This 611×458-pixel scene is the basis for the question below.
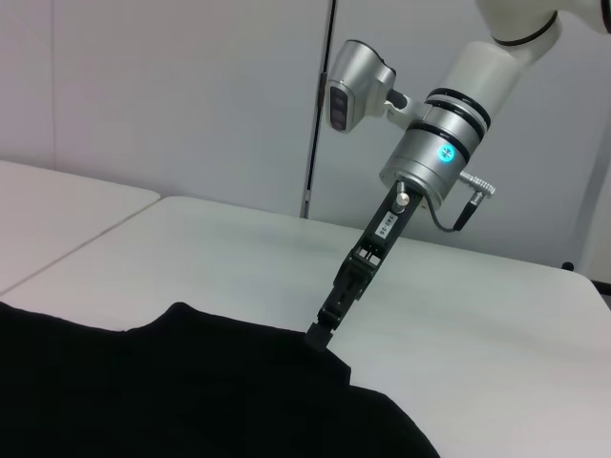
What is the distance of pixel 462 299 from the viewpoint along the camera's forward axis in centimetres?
62.4

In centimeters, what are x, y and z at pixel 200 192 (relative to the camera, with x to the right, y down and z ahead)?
(-14.2, -5.8, 83.4)

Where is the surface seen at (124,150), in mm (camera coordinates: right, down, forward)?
(-249, -118, 835)

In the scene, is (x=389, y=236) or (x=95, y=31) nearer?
(x=389, y=236)

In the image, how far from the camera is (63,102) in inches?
32.61

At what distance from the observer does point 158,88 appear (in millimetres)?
796

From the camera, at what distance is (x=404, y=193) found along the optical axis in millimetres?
421

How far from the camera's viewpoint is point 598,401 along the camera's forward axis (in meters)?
0.470

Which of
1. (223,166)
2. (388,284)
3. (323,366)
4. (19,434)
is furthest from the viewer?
(223,166)

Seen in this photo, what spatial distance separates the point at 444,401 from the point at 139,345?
23.6cm

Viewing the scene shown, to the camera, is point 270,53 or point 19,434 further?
point 270,53

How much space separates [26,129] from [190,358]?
1.885 feet

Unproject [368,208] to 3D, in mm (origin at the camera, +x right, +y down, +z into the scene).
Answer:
(95, -33, 801)

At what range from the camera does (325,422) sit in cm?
38.5

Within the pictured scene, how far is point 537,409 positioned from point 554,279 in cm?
30.0

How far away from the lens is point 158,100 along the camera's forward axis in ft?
2.631

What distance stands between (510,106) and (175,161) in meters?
0.453

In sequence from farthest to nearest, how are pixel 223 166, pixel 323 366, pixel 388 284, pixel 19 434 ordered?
pixel 223 166 → pixel 388 284 → pixel 323 366 → pixel 19 434

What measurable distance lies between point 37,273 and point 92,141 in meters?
0.334

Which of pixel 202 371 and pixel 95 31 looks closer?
pixel 202 371

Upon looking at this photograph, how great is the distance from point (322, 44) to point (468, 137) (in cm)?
36.4

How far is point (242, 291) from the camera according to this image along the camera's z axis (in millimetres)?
575

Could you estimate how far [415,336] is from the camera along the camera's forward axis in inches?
21.04
